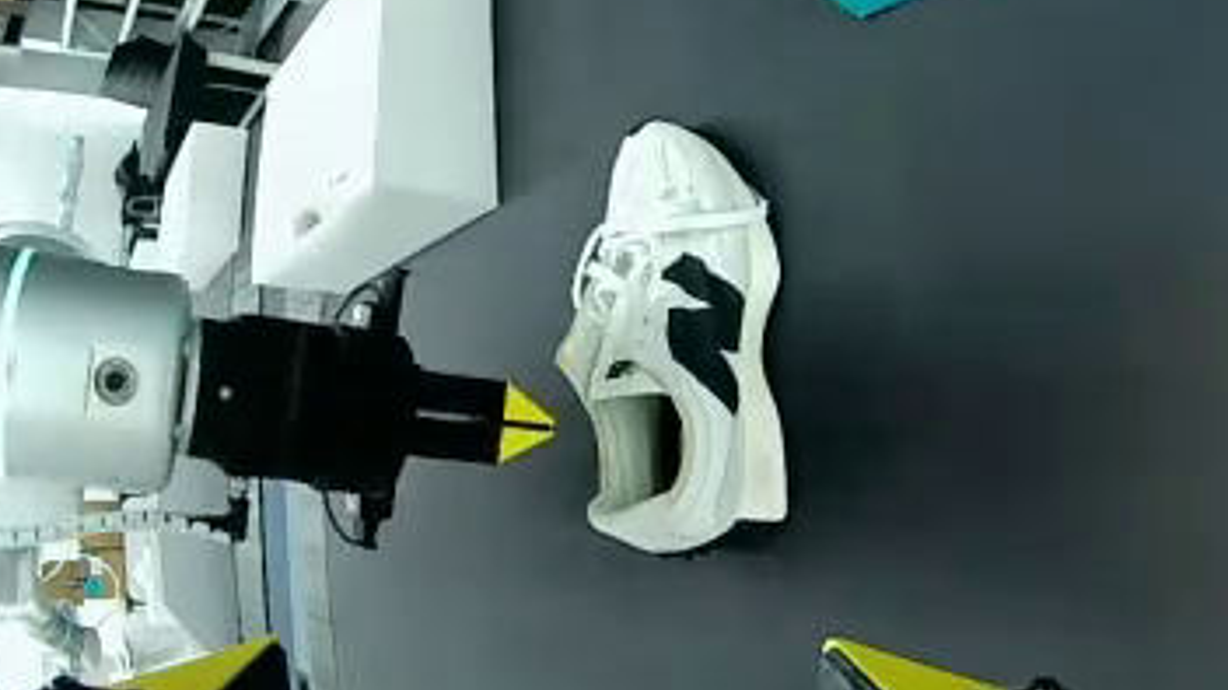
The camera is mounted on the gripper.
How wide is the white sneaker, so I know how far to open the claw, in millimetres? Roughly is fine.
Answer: Roughly 129 mm.
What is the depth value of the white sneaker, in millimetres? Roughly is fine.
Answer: It's 417 mm away.
